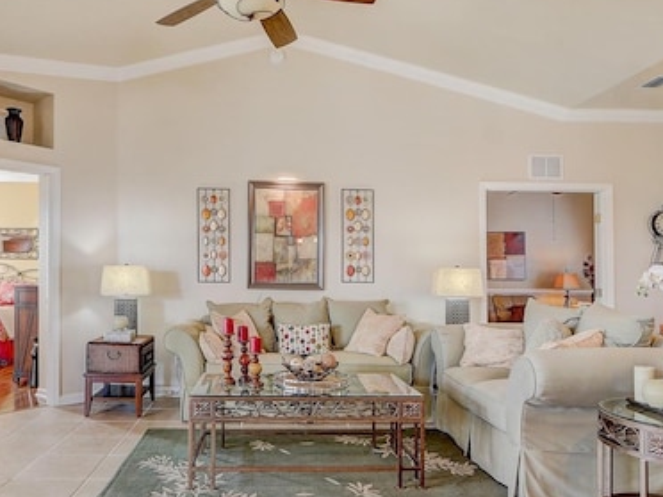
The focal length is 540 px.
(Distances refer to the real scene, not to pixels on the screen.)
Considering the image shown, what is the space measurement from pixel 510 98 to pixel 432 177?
3.73 ft

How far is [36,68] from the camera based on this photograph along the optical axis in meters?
4.78

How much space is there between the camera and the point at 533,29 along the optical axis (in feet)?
14.5

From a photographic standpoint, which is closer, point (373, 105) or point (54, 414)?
point (54, 414)

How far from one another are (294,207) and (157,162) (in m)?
1.45

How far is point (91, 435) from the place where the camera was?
3961 millimetres

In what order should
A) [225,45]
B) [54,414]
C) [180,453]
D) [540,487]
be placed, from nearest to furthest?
[540,487] < [180,453] < [54,414] < [225,45]

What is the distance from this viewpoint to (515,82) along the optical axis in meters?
5.48

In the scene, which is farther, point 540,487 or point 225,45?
point 225,45

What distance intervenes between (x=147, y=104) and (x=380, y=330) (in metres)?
3.20

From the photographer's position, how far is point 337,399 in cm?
310

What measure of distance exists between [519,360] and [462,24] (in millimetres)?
2875

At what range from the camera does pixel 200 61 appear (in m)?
5.40

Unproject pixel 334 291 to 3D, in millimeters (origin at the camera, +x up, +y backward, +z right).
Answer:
(-440, -5494, 7)

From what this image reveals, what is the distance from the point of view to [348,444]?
386cm

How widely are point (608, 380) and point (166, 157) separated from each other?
4.22 metres

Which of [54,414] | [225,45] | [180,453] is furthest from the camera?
[225,45]

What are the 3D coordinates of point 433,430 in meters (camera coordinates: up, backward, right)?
(-1.49, -4.46, 0.82)

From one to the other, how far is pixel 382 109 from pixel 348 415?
354cm

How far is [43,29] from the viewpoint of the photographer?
4291mm

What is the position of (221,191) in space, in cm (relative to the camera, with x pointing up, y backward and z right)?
(57, -538, -112)

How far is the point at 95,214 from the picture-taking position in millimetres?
5093

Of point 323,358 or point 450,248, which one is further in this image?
point 450,248
